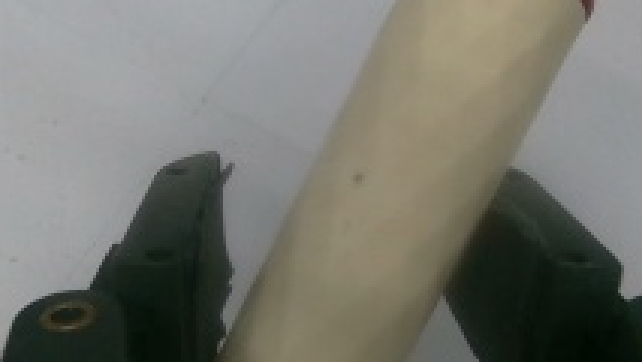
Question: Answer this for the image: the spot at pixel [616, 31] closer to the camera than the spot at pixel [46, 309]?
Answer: Nope.

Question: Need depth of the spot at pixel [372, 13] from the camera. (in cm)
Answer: 17.8 cm.

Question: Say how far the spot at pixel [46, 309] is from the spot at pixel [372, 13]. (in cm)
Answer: 13.1 cm.

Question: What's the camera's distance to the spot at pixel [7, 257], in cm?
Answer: 13.9 cm.

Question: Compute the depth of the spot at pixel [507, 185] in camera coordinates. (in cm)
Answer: 9.5 cm.

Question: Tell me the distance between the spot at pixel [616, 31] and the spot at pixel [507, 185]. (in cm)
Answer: 11.2 cm.

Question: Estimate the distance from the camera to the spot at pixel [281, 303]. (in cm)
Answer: 8.3 cm.

